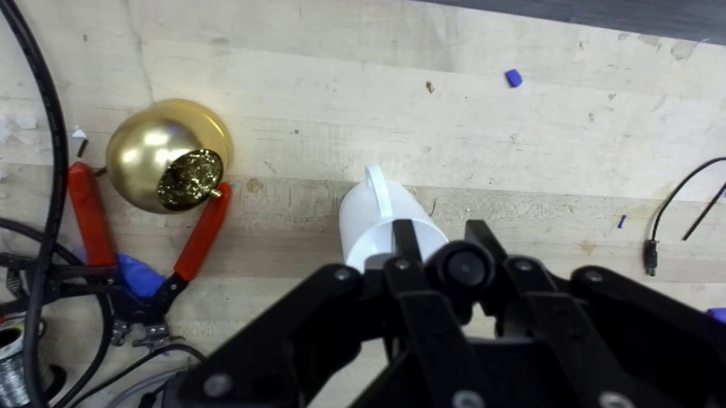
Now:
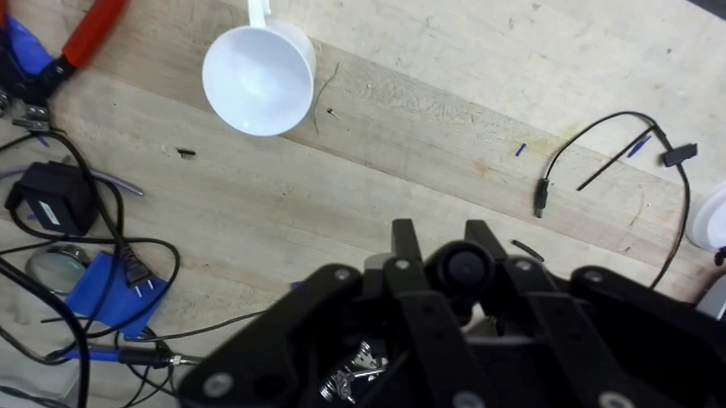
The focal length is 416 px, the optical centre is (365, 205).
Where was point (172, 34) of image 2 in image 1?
[274, 222]
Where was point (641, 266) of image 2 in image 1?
out of view
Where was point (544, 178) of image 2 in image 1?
[650, 239]
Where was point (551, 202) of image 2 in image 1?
[661, 258]
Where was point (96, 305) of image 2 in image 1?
out of view
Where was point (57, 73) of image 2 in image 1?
[171, 290]
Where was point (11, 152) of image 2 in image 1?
[133, 372]
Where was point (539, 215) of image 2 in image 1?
[652, 274]
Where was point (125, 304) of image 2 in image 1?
out of view
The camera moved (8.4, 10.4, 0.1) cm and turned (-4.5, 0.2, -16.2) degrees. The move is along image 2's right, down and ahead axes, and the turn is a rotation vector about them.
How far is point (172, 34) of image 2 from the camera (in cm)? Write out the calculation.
Same point in image 1: (274, 222)
Lens distortion: small
Without the rotation = (274, 222) rotated by (4.5, -0.2, 16.2) degrees = (276, 163)
Shift in y = 163 − 34 = 129 px
Pixels from centre = 163 − 205 = -42 px
Depth = (focal length × move down − pixels from centre × move ahead) ÷ shift = (416 × 10.4 − (-42) × 0.1) ÷ 129 = (4326.4 − (-4.2)) ÷ 129 = 4330.6 ÷ 129 = 33.6 cm
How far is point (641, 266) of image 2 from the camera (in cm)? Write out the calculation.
Same point in image 1: out of view, so can't triangulate
Depth ≈ 47.5 cm
